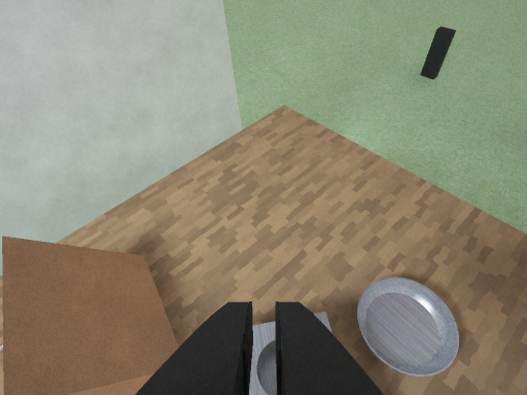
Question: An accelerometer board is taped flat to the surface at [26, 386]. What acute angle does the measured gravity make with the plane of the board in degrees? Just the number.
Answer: 34

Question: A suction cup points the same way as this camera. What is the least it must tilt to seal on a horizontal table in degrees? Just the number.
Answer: 40

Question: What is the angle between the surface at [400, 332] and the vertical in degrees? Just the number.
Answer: 90

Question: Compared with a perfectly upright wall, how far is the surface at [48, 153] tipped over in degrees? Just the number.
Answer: 0

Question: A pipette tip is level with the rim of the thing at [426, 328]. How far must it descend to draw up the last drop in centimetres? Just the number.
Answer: 1.6

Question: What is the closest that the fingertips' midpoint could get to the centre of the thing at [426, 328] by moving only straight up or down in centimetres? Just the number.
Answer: 13.9

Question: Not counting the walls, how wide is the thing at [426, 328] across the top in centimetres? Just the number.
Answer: 9.0

